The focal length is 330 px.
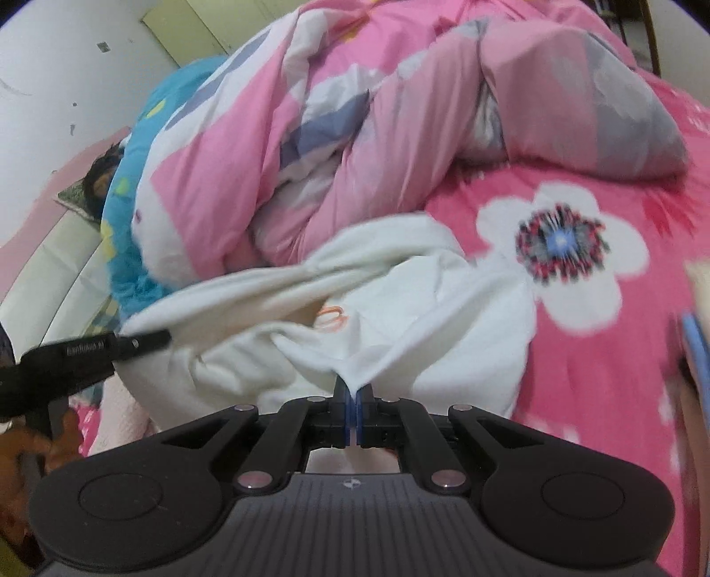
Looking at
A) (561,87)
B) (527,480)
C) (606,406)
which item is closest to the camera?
(527,480)

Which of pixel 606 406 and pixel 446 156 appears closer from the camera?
pixel 606 406

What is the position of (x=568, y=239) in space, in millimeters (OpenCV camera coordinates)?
(268, -78, 341)

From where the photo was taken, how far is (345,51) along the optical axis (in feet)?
1.449

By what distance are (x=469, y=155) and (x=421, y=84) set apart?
13.6 centimetres

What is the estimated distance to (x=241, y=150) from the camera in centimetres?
41.6

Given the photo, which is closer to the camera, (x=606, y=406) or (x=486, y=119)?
(x=606, y=406)

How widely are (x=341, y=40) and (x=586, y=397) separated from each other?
635 mm

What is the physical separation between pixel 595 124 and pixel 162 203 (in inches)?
24.49

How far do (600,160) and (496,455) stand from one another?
0.467 meters

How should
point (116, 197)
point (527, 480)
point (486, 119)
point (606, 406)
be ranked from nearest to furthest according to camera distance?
point (527, 480) < point (606, 406) < point (486, 119) < point (116, 197)

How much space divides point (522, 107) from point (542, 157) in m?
0.085

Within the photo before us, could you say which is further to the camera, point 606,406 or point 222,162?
point 222,162

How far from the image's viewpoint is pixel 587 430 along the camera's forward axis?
22.2 centimetres

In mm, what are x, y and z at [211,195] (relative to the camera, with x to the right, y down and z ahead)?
(-204, -156, 434)

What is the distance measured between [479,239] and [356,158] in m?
0.210

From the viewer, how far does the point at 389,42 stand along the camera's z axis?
447mm

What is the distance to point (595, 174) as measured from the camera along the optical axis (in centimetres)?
35.6

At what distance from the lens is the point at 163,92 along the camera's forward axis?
553 mm

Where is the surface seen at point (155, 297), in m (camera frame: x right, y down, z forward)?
(-0.424, -0.012, 0.630)

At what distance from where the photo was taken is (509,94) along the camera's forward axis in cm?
35.3

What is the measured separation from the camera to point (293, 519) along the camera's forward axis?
0.047 m

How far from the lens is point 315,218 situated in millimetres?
497
